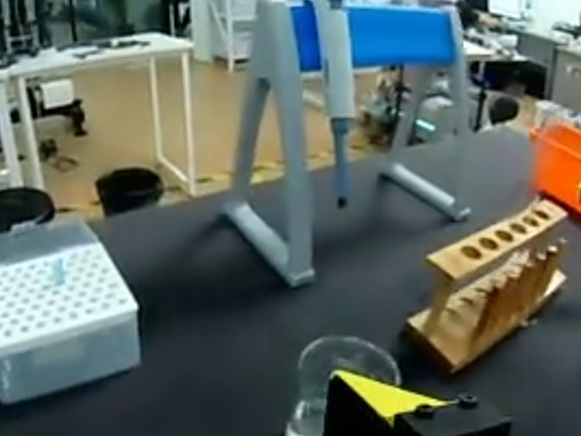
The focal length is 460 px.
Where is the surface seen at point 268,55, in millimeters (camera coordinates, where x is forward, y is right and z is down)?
(417, -15, -151)

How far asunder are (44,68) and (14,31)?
5.124ft

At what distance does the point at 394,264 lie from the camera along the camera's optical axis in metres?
0.523

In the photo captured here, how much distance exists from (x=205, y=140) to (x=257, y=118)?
8.072 feet

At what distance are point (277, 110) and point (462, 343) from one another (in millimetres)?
276

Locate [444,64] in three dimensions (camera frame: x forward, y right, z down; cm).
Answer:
(54.6, 20.6, -18.7)

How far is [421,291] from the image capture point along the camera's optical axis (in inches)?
19.11

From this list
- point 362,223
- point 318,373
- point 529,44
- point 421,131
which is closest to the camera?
point 318,373

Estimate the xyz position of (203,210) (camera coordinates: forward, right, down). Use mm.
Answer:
(592, -112, -10)

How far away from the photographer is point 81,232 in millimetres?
465

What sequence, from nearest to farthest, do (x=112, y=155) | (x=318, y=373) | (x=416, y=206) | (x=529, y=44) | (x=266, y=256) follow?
(x=318, y=373)
(x=266, y=256)
(x=416, y=206)
(x=112, y=155)
(x=529, y=44)

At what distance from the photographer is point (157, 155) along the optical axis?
2.623 m

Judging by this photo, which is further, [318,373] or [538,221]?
[538,221]

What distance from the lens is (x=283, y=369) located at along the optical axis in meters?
0.376

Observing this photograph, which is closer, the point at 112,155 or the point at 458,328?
the point at 458,328

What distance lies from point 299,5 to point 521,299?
0.363 meters

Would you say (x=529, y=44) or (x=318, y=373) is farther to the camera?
(x=529, y=44)

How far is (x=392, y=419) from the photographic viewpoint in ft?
0.247

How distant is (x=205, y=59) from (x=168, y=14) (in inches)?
52.90

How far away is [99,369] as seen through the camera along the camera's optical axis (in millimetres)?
332

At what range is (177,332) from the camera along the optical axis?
39.8 cm

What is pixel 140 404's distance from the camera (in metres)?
0.324

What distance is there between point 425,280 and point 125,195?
139.0 cm
